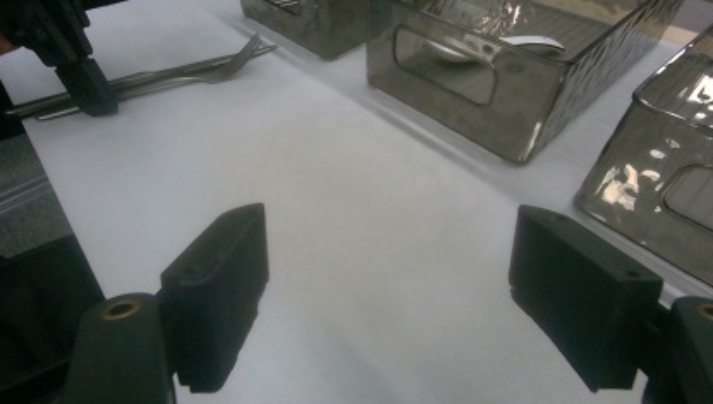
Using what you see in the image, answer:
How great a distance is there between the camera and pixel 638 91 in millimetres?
174

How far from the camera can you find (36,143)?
277mm

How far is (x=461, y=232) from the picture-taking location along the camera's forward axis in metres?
0.217

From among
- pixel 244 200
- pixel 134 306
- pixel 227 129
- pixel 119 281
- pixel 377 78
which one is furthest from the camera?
pixel 377 78

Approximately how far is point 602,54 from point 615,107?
8.5 cm

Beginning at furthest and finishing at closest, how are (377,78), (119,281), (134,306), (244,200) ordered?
1. (377,78)
2. (244,200)
3. (119,281)
4. (134,306)

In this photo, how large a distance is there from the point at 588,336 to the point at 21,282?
40.9 centimetres

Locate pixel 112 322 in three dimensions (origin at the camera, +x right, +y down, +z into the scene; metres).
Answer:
(-0.040, 0.020, 0.060)

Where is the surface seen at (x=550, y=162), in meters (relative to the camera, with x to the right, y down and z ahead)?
(0.132, -0.027, 0.254)

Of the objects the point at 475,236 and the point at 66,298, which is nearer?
the point at 475,236

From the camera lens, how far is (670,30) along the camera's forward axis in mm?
377

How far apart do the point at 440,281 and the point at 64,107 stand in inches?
12.76

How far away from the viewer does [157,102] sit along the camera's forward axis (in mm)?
308

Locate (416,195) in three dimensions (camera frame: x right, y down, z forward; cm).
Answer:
(3.8, -0.4, 23.7)

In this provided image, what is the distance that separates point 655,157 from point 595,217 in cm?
5.2

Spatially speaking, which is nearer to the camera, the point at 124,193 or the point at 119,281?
the point at 119,281

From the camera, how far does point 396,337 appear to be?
178mm

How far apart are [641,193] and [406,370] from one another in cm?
14.9

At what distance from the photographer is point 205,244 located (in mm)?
78

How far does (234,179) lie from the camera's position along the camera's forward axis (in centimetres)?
24.8

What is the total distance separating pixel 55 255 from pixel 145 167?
17.7cm

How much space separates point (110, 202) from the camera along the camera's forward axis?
23.7 cm
